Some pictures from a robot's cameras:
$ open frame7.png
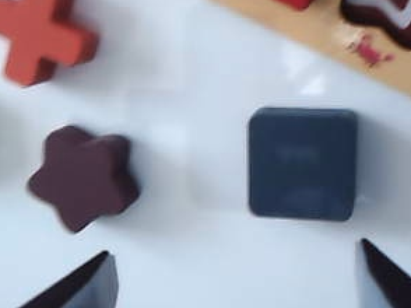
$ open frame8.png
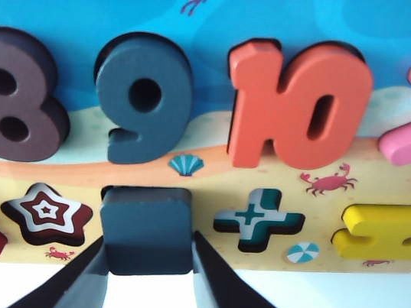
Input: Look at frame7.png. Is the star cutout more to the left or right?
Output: Left
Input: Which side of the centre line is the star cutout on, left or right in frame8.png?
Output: Left
